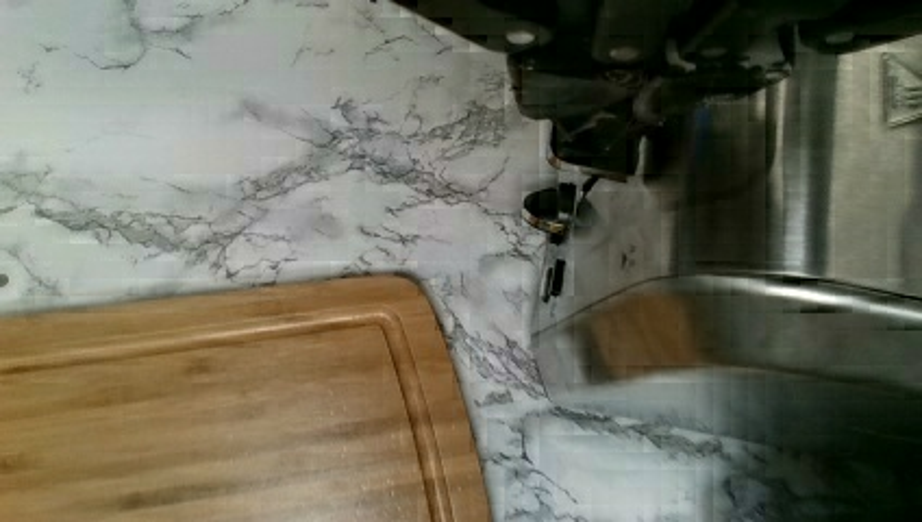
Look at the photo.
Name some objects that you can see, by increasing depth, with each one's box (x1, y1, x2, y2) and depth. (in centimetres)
stainless steel sink: [533, 39, 922, 461]; 16.5 cm
wooden cutting board: [0, 276, 489, 522]; 29.9 cm

